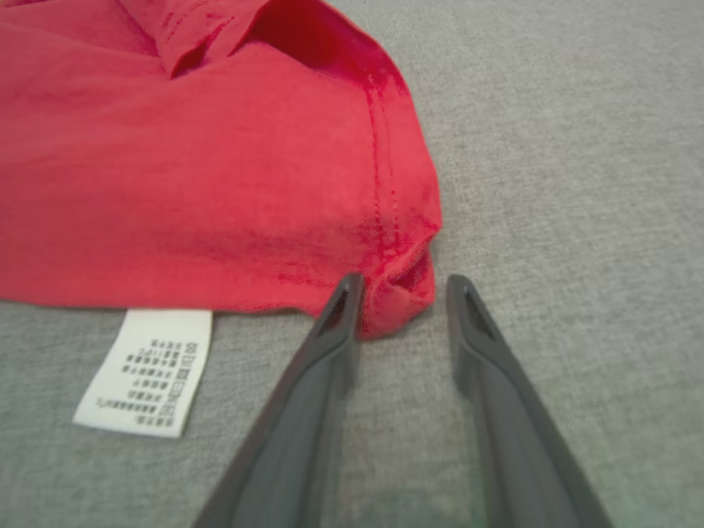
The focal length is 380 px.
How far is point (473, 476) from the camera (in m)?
0.078
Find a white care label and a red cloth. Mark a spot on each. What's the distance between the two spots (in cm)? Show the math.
White care label: pixel (138, 396), depth ≈ 9.0 cm
Red cloth: pixel (176, 153), depth ≈ 11.5 cm
Difference in the image plane ≈ 6.7 cm
Depth difference = 11.5 − 9.0 = 2.5 cm
Distance = √(difference in the image plane² + depth difference²) = √(6.7² + 2.5²) = 7.2 cm
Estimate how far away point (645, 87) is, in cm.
14.6
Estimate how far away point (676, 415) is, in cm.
8.1
